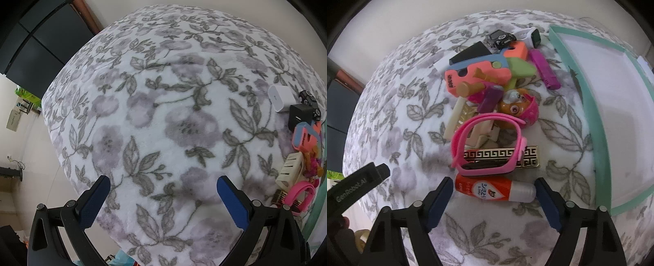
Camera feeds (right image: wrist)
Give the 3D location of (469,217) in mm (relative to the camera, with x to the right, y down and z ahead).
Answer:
(-25, 80, 119)

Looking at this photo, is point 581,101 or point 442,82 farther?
point 442,82

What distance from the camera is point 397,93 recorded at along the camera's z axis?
201mm

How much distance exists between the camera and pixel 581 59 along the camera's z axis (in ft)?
0.44

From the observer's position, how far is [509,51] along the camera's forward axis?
5.42 inches

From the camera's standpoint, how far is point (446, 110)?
0.515 feet

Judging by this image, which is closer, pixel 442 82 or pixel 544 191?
pixel 544 191

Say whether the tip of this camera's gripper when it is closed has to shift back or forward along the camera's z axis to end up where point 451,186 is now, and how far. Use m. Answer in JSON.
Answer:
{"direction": "back", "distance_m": 0.022}

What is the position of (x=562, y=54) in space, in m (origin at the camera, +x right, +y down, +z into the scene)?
(0.105, -0.135, 0.131)

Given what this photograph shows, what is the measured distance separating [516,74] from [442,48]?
22.0 cm

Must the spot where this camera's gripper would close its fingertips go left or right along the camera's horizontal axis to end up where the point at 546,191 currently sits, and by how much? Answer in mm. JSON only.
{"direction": "right", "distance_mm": 41}

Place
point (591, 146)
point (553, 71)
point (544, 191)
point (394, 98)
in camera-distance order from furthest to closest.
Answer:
point (394, 98) > point (553, 71) > point (591, 146) > point (544, 191)

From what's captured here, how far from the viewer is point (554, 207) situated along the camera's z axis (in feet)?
0.23

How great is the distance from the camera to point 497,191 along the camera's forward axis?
0.10 metres

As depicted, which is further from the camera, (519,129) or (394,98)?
(394,98)

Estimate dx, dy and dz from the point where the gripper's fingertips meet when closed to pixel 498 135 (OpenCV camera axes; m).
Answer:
(0.005, -0.046, 0.005)

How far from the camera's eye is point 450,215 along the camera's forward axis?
123 mm

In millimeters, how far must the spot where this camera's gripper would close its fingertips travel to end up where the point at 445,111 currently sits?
106

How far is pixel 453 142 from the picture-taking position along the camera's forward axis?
98 mm

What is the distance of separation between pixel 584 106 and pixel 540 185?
106mm

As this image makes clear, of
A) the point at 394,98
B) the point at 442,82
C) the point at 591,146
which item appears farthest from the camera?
the point at 394,98

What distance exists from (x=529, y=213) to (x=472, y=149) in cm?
8.6

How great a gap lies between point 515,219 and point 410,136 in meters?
0.18

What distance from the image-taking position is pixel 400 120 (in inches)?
6.92

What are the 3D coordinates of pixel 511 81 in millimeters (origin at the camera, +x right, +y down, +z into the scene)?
(23, -74, 136)

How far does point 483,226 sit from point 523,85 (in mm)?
173

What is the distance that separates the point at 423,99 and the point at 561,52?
231 millimetres
